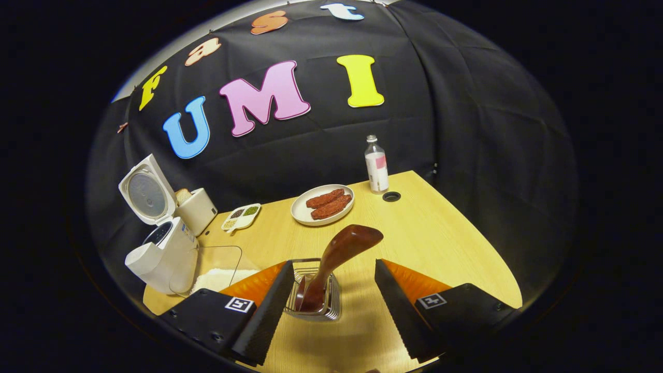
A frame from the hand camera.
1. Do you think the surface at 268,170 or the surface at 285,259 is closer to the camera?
surface at 285,259
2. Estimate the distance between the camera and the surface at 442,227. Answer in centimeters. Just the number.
30.2
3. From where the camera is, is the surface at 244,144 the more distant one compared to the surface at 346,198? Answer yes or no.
Yes.
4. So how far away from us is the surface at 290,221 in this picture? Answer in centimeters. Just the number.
48.5
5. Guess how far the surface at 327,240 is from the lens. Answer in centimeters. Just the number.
37.6
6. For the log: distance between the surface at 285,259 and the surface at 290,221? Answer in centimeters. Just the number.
16.1
